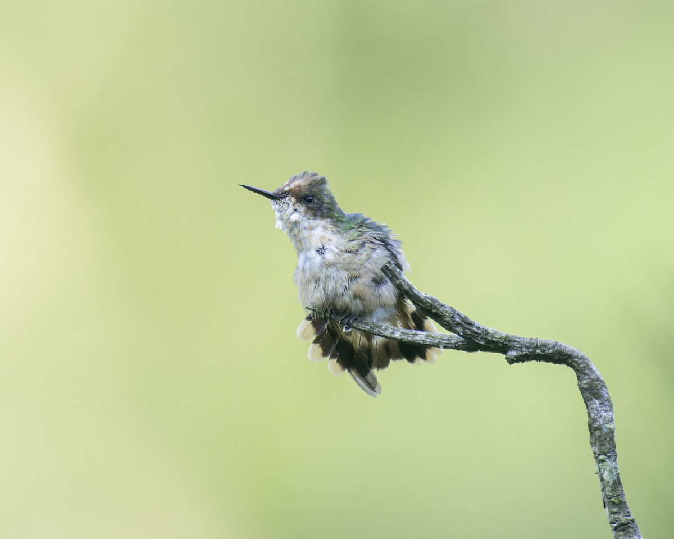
Could you estimate how far the hummingbird near (345, 280) is from the camera? Answer in a sentence.
The hummingbird near (345, 280) is at a depth of 29 centimetres.
To pick up the hummingbird near (345, 280), how wide is it across? Answer in a sentence.
For the hummingbird near (345, 280), the width is 3 centimetres.
In the real world, how long is the hummingbird near (345, 280)? Answer in a sentence.
The longest measurement of the hummingbird near (345, 280) is around 7 centimetres.
